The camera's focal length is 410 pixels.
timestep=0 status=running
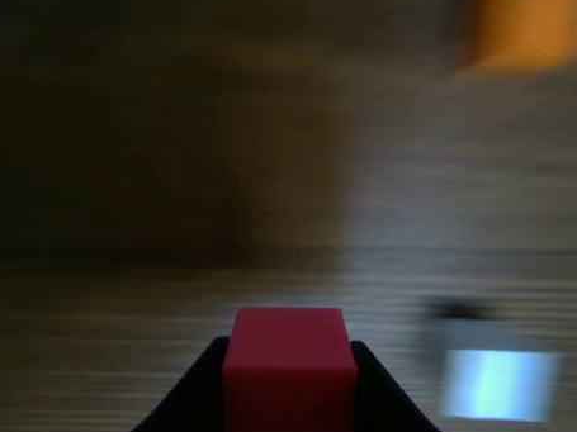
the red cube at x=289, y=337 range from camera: 9.0 cm.
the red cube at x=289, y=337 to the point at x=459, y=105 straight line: 11.2 cm.
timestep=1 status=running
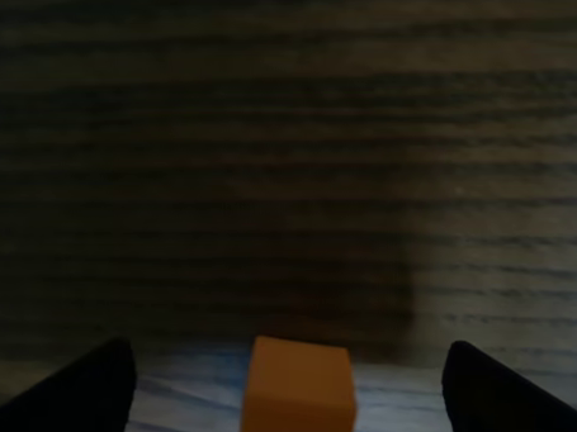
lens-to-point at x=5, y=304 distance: 11.5 cm.
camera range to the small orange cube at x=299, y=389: 9.2 cm.
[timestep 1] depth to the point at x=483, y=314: 11.4 cm.
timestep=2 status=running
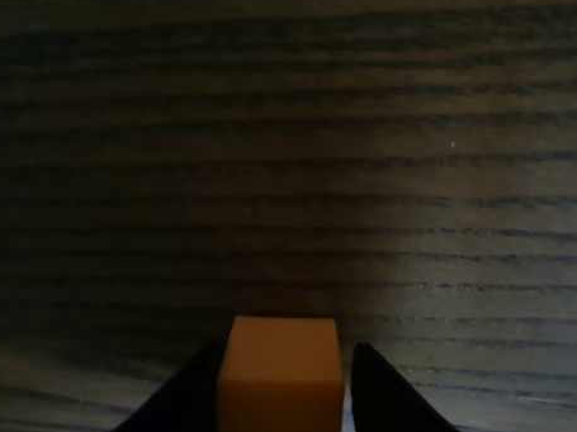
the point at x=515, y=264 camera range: 10.0 cm.
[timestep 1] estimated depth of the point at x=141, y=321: 11.5 cm.
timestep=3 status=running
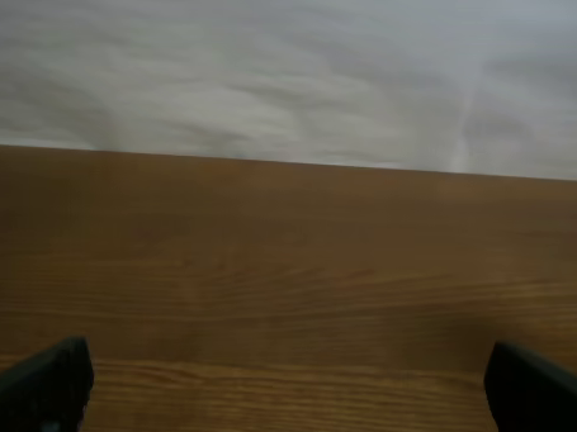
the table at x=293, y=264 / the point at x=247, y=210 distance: 11.7 cm.
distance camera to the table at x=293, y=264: 42.1 cm.
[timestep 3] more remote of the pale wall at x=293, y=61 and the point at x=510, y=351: The pale wall at x=293, y=61.
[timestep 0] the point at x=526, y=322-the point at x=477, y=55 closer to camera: The point at x=477, y=55.
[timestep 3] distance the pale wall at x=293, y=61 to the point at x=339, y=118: 10.7 cm.
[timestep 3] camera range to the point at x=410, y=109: 60.5 cm.
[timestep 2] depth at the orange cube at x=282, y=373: 8.2 cm.
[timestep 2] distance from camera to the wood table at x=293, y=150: 9.4 cm.
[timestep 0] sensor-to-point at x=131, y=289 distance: 15.6 cm.
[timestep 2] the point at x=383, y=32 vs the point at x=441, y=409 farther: The point at x=441, y=409.
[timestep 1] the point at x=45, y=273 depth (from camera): 11.2 cm.
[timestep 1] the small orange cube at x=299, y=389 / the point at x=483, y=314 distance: 5.7 cm.
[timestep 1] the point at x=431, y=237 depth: 10.7 cm.
